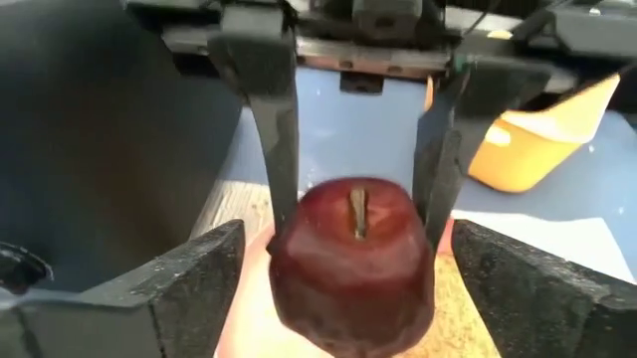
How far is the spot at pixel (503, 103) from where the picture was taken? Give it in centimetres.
roughly 11.6 centimetres
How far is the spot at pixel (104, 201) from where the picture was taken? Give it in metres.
roughly 0.149 metres
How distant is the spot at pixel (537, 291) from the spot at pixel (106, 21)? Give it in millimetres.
roughly 169 millimetres
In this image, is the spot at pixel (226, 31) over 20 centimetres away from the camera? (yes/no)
no
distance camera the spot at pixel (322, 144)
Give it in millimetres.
roughly 332 millimetres
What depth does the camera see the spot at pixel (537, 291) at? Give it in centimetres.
roughly 7.0 centimetres
